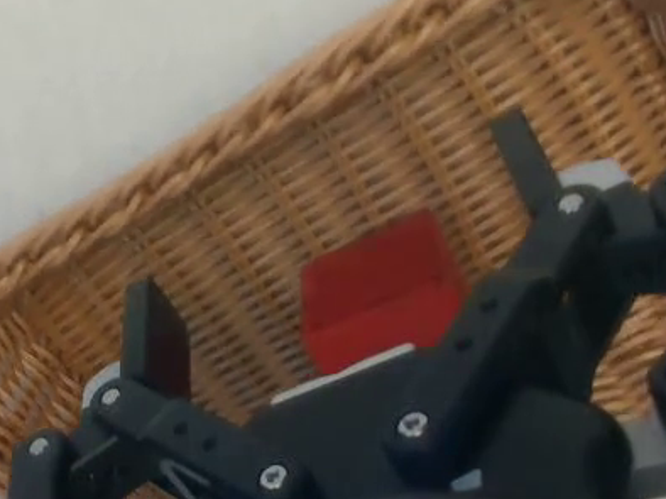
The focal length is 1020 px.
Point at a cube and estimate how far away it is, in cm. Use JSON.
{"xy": [379, 286], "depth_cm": 32.3}
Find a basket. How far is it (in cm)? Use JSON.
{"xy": [68, 296], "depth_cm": 39.4}
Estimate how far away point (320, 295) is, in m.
0.341
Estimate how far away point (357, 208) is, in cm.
36.4
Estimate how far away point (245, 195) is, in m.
0.365
